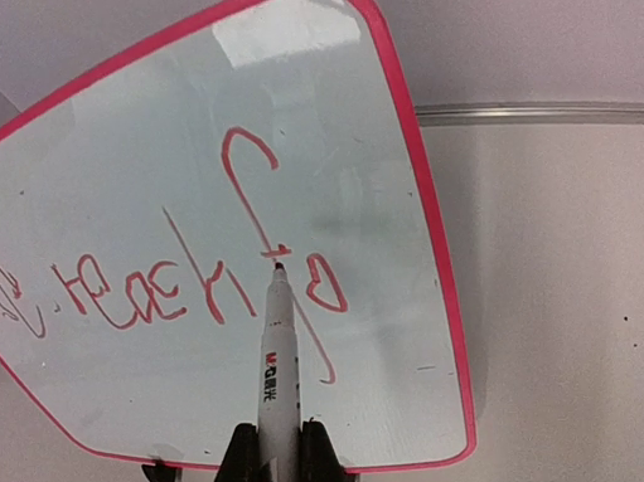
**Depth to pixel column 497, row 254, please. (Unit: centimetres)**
33.7 centimetres, roughly.

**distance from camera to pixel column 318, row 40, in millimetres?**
Roughly 127 millimetres from the viewpoint.

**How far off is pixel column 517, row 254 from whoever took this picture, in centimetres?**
About 33.0 centimetres.

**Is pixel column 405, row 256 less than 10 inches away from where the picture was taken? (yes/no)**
Yes

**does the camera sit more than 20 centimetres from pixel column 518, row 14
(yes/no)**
Yes

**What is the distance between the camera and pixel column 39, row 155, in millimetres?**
Depth: 167 millimetres.

